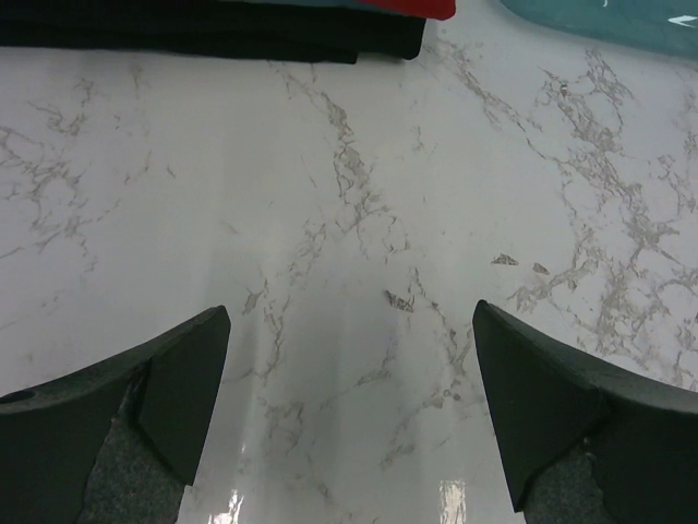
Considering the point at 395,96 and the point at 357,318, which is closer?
the point at 357,318

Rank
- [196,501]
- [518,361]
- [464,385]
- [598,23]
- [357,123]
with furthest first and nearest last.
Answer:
1. [598,23]
2. [357,123]
3. [464,385]
4. [196,501]
5. [518,361]

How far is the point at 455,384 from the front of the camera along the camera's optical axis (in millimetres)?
197

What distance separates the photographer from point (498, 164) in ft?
0.823

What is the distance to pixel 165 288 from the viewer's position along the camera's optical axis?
0.197 meters

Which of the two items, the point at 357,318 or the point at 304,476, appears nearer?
the point at 304,476

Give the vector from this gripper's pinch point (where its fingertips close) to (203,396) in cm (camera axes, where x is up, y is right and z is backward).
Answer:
(-2.0, -4.3, 2.5)

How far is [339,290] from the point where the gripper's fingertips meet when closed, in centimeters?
5.9

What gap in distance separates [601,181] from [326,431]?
0.705 ft

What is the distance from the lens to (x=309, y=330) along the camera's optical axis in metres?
0.198

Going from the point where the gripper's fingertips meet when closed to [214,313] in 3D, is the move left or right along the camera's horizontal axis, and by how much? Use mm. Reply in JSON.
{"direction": "left", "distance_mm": 43}

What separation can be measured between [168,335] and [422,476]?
0.409 ft

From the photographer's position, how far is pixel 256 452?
0.175m

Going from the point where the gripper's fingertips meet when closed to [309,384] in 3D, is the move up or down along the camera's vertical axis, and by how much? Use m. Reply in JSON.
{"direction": "down", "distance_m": 0.035}

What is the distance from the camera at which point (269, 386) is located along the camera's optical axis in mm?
186

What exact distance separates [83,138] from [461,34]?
0.244 m

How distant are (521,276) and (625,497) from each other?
16.4 centimetres

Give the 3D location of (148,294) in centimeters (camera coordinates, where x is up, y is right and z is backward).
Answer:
(-1.4, -9.4, -19.5)

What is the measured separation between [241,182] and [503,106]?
17.0cm

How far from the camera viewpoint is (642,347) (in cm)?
21.7

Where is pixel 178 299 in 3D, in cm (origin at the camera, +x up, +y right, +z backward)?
(-1.7, -8.1, -19.6)

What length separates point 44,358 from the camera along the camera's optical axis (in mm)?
178

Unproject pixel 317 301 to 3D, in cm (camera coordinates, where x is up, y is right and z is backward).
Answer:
(-1.8, -1.8, -20.4)

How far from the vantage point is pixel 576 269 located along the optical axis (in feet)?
0.755

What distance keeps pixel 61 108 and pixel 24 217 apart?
0.067 m

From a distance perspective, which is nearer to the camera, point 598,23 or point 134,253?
point 134,253

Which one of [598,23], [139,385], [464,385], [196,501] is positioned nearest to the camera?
[139,385]
